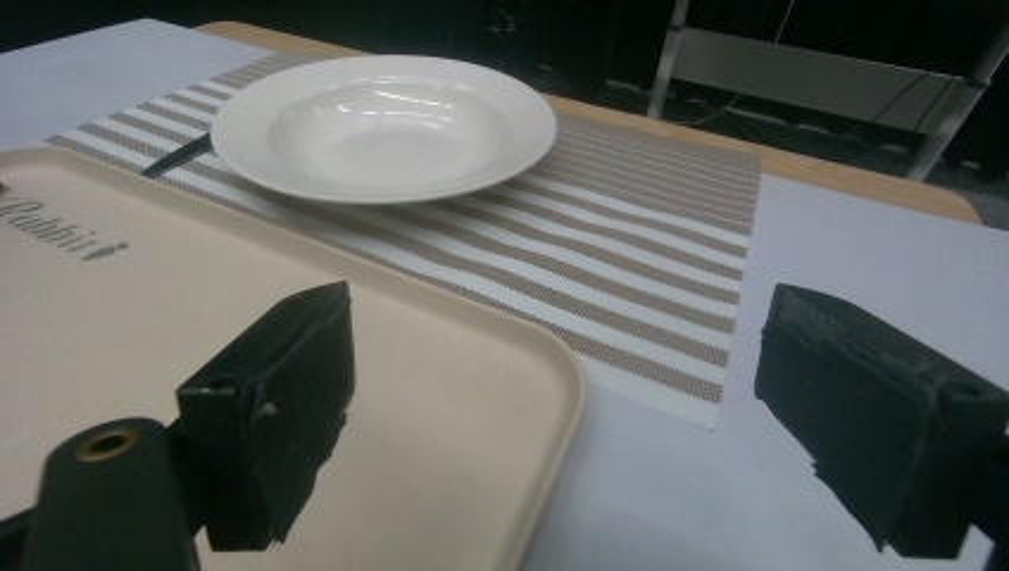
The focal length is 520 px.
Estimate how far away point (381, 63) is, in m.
0.40
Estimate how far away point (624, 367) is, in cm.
23.1
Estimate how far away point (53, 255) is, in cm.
26.0
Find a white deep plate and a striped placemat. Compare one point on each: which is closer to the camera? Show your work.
White deep plate: at (372, 129), depth ≈ 37.3 cm
Striped placemat: at (598, 246), depth ≈ 29.6 cm
Comparison: 29.6 < 37.3
Closer to the camera: striped placemat
